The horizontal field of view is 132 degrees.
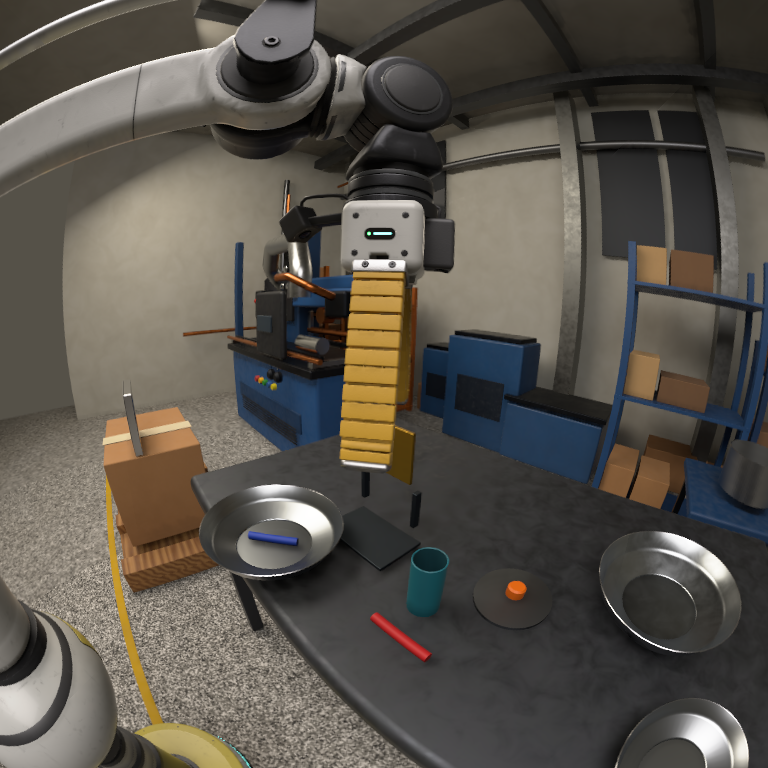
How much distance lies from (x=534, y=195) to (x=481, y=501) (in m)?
3.69

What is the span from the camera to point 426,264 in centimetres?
21.4

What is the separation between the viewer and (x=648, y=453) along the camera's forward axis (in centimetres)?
234.0

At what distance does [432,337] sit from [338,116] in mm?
4591

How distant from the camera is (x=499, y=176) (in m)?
3.43

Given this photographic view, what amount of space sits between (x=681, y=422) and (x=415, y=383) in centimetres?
369.0

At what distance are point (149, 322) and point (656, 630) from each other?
5.38m

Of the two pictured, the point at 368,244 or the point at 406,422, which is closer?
the point at 368,244

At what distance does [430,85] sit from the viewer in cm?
16.7

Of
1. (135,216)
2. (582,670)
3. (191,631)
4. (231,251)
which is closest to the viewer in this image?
(582,670)

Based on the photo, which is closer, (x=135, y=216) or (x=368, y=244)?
(x=368, y=244)

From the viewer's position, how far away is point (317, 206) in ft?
17.31

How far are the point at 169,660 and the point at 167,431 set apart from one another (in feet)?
4.29

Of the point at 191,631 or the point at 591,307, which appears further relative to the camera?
the point at 591,307

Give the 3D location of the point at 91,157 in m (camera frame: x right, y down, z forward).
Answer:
(-4.005, -3.101, 2.503)

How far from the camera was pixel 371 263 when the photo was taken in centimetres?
19.2

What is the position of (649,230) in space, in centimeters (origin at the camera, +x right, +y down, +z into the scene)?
(262.5, -151.8, 230.1)

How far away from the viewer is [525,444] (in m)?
2.90

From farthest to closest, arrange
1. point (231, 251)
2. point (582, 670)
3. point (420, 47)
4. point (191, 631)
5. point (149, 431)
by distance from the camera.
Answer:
point (231, 251), point (420, 47), point (149, 431), point (191, 631), point (582, 670)

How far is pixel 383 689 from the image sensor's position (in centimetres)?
38.6

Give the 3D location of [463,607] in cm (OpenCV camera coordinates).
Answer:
(16.5, 46.3, 56.8)

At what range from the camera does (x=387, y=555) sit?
2.343 feet

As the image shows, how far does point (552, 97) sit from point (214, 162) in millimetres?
4765
